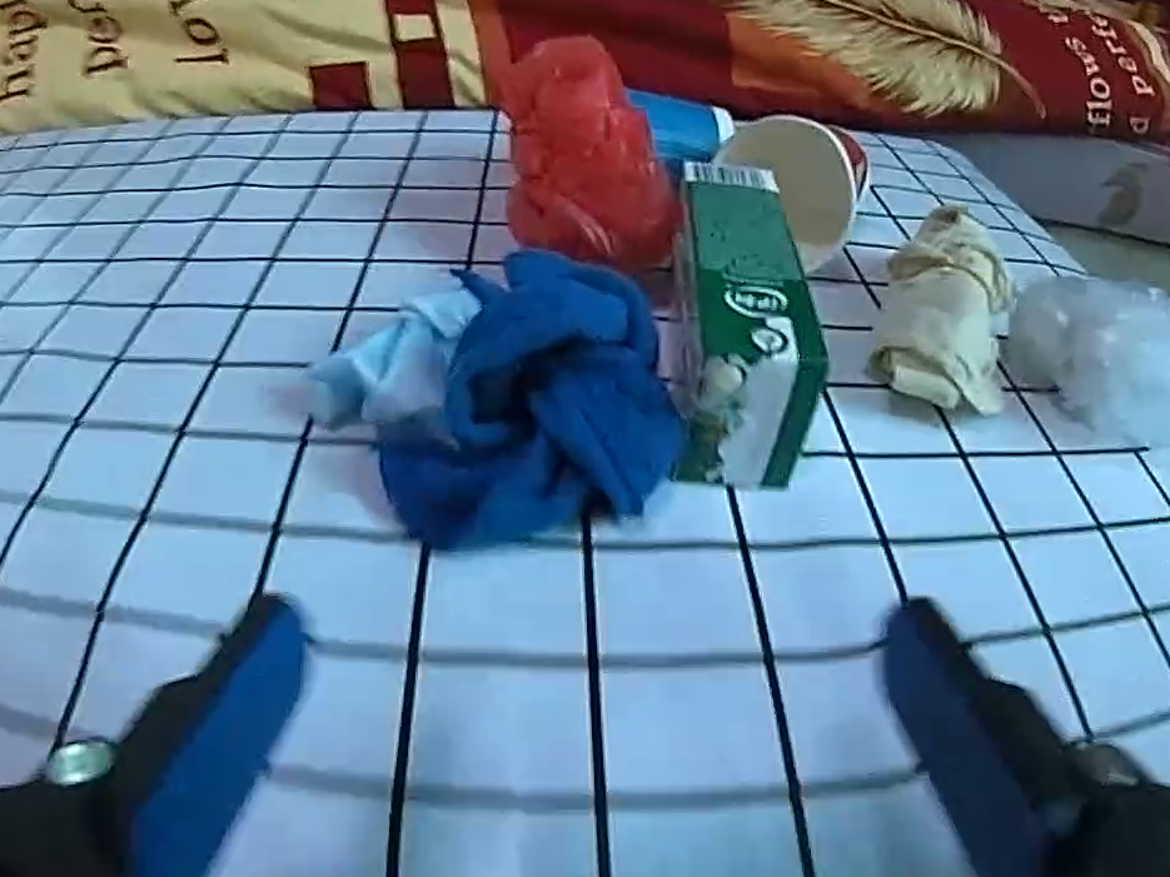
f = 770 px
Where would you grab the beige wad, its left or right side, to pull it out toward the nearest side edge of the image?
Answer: right
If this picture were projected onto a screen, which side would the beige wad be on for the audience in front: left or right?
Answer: right
